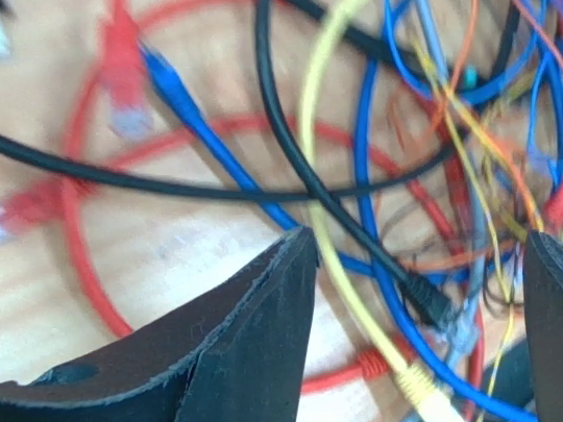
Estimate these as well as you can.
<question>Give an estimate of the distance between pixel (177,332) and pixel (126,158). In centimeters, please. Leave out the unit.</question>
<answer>19</answer>
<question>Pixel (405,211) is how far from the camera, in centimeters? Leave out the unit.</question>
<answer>31</answer>
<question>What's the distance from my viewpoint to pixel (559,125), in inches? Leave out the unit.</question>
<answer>14</answer>
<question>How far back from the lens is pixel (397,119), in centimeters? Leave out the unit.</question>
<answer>32</answer>
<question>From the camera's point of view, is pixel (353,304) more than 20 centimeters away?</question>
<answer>yes</answer>
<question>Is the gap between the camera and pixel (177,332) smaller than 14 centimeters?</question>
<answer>yes</answer>
